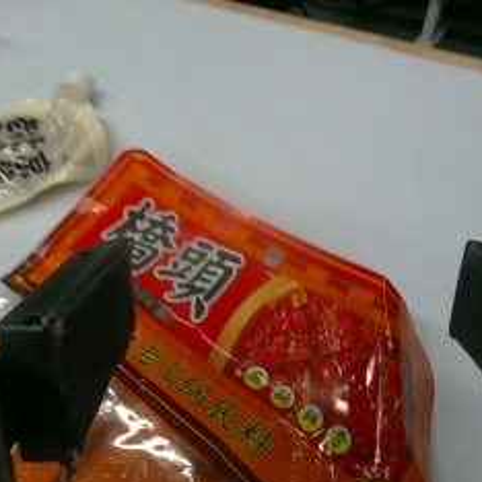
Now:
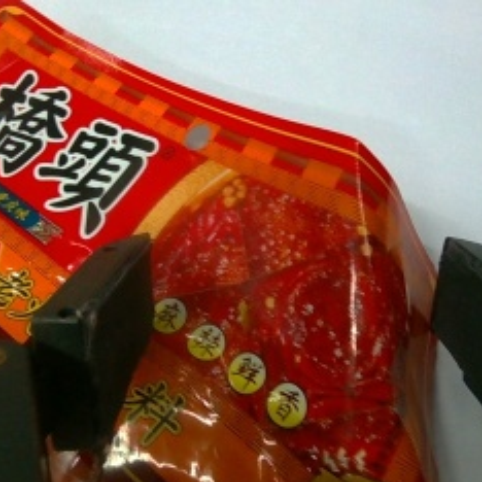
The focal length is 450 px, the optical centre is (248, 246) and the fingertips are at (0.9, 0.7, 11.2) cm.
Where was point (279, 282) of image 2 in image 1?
[331, 360]
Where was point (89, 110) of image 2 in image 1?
[192, 230]
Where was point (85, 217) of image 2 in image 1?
[194, 307]
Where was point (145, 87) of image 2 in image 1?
[232, 218]
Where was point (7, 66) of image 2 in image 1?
[132, 194]
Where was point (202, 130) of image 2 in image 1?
[275, 253]
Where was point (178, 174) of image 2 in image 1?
[259, 281]
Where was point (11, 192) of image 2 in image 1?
[139, 286]
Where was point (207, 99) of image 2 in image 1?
[278, 232]
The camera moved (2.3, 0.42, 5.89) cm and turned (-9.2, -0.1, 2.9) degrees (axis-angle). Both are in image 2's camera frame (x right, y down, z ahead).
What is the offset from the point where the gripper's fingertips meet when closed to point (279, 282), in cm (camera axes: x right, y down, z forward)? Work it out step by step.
Match in image 1: (331, 360)
Lens distortion: small
Corrected for the turn = (331, 360) rotated by (9.2, 0.1, -2.9) degrees = (333, 281)
Shift in x = 333 - 279 = 54 px
Pixels from centre = 333 - 248 = 85 px
Depth = (focal length * move right - pixels from centre * move ahead) / shift = (450 * 2.3 - 85 * 5.89) / 54 = (1035 - 500.65) / 54 = 534.35 / 54 = 9.9 cm
Right of the camera = (x - centre x) * depth / focal length = (279 - 248) * 9.9 / 450 = 0.7 cm
Down from the camera = (y - centre y) * depth / focal length = (282 - 246) * 9.9 / 450 = 0.8 cm
From the fingertips = (right, down, depth) - fingertips = (0.7, 0.8, 9.9) - (0.9, 0.7, 11.2) = (-0.2, 0.1, -1.3) cm
Is that point where the fingertips would close? yes
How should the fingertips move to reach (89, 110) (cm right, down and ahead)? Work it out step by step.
Match in image 1: (192, 230)
Lens distortion: small
Corrected for the turn = (192, 230) rotated by (9.2, 0.1, -2.9) degrees = (189, 160)
Shift in x = 189 - 89 = 100 px
Pixels from centre = 189 - 248 = -59 px
Depth = (focal length * move right - pixels from centre * move ahead) / shift = (450 * 2.3 - (-59) * 5.89) / 100 = (1035 - (-347.51)) / 100 = 1382.51 / 100 = 13.8 cm
Right of the camera = (x - centre x) * depth / focal length = (89 - 248) * 13.8 / 450 = -4.9 cm
Down from the camera = (y - centre y) * depth / focal length = (110 - 246) * 13.8 / 450 = -4.2 cm
From the fingertips = (right, down, depth) - fingertips = (-4.9, -4.2, 13.8) - (0.9, 0.7, 11.2) = (-5.8, -4.9, 2.6) cm
Is that point where the fingertips would close? no
